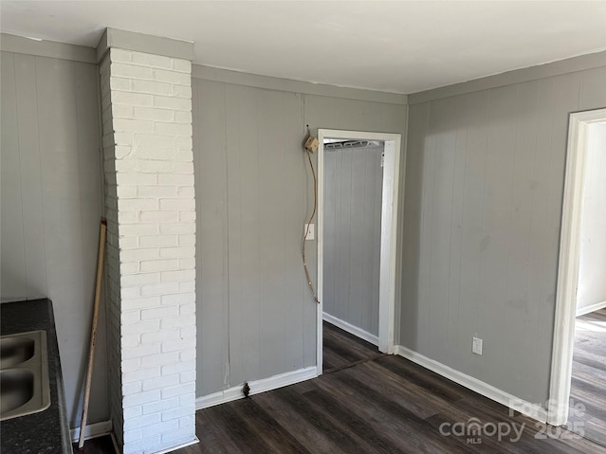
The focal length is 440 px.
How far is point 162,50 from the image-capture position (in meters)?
2.22

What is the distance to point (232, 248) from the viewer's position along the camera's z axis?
9.65 feet

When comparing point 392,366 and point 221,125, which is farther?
point 392,366

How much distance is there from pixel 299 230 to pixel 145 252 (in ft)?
4.07

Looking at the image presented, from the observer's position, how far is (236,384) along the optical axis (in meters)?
3.06

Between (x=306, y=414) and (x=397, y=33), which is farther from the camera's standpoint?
(x=306, y=414)

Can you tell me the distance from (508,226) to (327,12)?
188cm

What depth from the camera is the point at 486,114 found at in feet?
9.86

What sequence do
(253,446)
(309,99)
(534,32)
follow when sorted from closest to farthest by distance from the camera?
(534,32), (253,446), (309,99)

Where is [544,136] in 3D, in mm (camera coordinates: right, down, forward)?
(1488, -560, 2679)

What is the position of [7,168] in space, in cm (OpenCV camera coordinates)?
(-152, -30, 224)

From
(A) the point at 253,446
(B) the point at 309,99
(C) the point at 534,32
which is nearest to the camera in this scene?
(C) the point at 534,32

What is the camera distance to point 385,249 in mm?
3733

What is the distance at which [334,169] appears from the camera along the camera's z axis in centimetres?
443

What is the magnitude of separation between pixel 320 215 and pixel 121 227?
5.02ft

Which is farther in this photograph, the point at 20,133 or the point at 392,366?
the point at 392,366

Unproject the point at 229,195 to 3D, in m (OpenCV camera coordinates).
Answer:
(-0.49, -0.21, 2.89)

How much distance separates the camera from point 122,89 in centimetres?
214

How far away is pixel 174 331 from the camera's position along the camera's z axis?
2.39 meters

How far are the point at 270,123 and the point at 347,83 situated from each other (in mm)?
676

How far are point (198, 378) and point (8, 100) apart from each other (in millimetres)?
1957

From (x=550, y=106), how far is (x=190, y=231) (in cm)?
227

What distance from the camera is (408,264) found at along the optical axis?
367 centimetres
